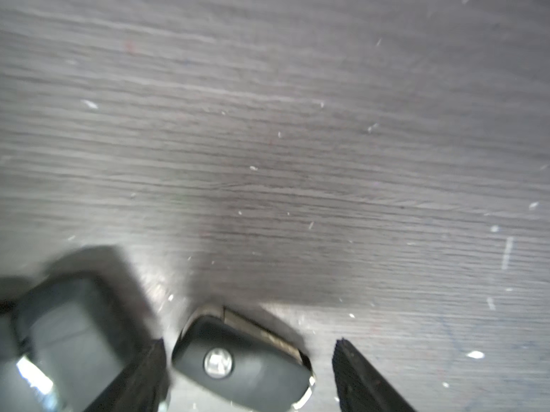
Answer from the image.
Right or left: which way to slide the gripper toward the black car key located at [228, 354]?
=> left
